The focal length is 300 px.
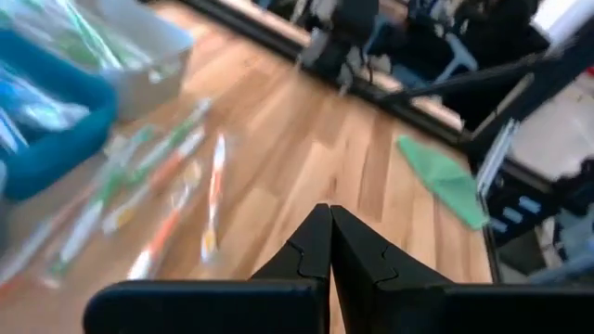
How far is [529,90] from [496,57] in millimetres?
1225

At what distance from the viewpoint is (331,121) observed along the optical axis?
54.9cm

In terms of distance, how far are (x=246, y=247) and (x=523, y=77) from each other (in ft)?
1.853

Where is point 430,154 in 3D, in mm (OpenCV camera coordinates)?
(258, -29, 588)

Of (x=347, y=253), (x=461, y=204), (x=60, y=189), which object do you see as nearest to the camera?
(x=347, y=253)

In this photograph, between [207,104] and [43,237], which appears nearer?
[43,237]

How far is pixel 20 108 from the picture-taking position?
0.893 feet

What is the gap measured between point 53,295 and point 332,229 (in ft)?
0.868

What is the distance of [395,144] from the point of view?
1.906 feet

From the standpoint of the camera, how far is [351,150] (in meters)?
0.513

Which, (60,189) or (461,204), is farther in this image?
(461,204)

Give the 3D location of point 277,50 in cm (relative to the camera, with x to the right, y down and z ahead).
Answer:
(-4.6, -25.1, 63.4)

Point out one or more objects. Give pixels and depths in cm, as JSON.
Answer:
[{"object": "loose toothbrushes", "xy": [168, 225], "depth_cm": 30.5}]

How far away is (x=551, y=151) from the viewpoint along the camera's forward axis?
9.517 feet

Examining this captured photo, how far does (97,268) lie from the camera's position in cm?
25.7

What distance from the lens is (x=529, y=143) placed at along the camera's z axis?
2.848 meters

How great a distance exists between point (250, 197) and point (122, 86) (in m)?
0.187

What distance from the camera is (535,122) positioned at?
3.271m
